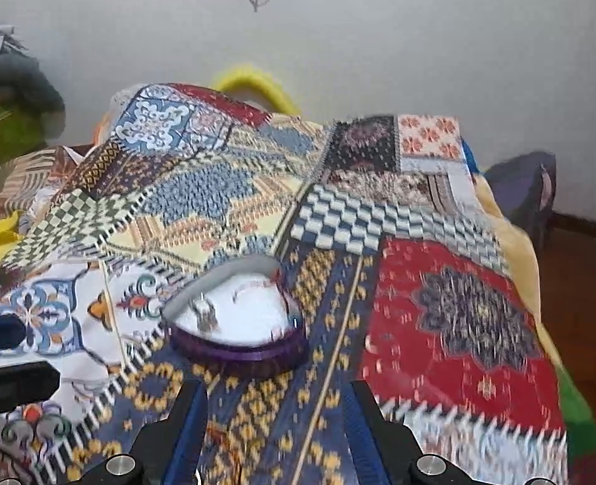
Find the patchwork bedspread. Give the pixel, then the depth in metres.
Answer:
[459,308], 0.285 metres

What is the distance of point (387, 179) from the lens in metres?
0.657

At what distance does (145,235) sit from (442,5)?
1330mm

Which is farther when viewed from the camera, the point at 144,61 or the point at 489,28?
the point at 144,61

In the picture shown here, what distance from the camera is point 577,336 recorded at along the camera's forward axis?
3.460ft

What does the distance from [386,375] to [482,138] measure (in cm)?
144.8

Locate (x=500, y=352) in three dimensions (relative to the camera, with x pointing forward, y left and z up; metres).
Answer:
(0.249, -0.151, -0.075)

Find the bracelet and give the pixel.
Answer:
(223, 468)

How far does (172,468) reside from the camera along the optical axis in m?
0.068

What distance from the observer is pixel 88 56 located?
138.0 cm

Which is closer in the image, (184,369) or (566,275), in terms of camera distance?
(184,369)

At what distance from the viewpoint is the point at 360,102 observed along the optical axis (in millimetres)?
1413

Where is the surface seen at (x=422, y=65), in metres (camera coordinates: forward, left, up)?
(1.285, -0.462, 0.663)

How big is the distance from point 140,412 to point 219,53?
1.434m

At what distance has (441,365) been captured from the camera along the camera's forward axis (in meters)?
0.240

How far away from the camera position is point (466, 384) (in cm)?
22.6

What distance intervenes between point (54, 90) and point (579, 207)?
2.484 m

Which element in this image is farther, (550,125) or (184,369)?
(550,125)

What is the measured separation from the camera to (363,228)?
0.395m
